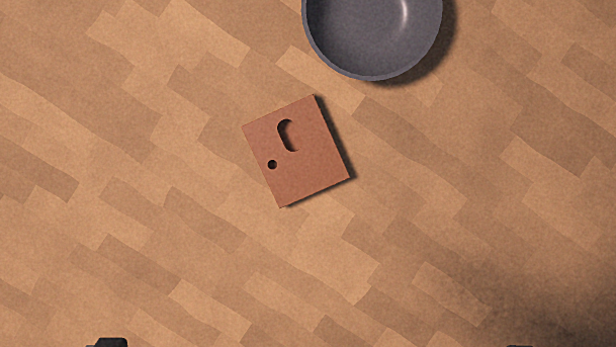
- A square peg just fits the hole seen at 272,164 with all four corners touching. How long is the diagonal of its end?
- Approximately 0.7cm
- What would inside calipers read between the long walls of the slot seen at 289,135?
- Approximately 1.3cm
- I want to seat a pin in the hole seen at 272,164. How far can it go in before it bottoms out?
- Approximately 0.9cm
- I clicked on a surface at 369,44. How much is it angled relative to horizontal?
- Approximately 0 degrees
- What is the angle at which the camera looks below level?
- Approximately 82 degrees
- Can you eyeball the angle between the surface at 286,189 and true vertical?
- Approximately 90 degrees
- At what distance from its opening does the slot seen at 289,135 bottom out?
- Approximately 1.0cm
